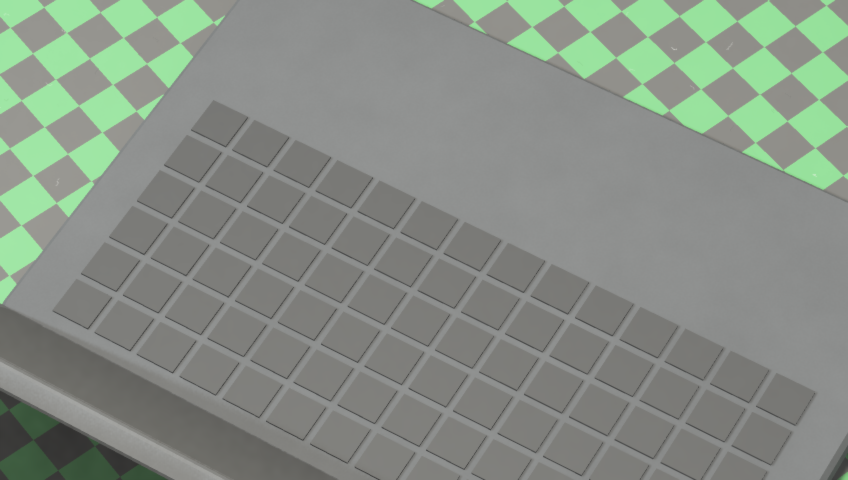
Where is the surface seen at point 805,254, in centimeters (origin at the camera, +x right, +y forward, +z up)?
(14.4, 120.0, -0.5)

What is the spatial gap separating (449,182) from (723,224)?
0.106 metres

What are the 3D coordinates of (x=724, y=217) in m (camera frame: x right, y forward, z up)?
(0.114, 1.210, 0.009)

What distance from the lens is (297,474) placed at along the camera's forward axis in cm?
109.2

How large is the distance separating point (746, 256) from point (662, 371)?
0.060 metres

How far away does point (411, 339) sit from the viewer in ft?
3.887

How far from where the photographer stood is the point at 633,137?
1231 mm

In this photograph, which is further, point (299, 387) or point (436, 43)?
point (436, 43)

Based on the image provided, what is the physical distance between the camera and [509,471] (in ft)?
3.780

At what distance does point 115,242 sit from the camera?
1.212 metres

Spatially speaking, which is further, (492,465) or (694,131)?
(694,131)

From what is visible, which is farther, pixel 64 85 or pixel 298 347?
pixel 64 85

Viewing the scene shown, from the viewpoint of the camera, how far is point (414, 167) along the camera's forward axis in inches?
48.28

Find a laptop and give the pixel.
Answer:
[433, 274]

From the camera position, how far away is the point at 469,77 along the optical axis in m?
1.249

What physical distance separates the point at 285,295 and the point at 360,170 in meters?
0.063

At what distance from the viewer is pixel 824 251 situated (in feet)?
3.938

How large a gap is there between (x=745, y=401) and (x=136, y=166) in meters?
0.253
